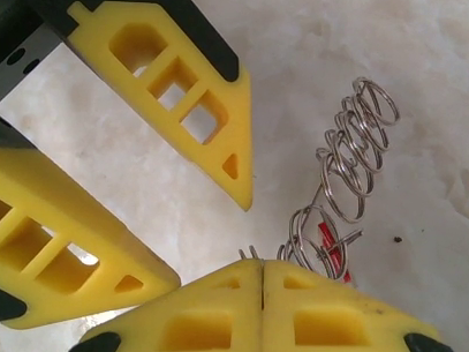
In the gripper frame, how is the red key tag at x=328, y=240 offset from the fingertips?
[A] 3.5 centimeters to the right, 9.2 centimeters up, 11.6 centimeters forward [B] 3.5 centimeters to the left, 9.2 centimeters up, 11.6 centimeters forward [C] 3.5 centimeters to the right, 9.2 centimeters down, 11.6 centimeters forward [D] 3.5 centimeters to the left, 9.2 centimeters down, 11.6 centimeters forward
[C] 3.5 centimeters to the right, 9.2 centimeters down, 11.6 centimeters forward
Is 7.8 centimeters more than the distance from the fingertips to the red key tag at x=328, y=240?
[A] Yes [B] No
[B] No
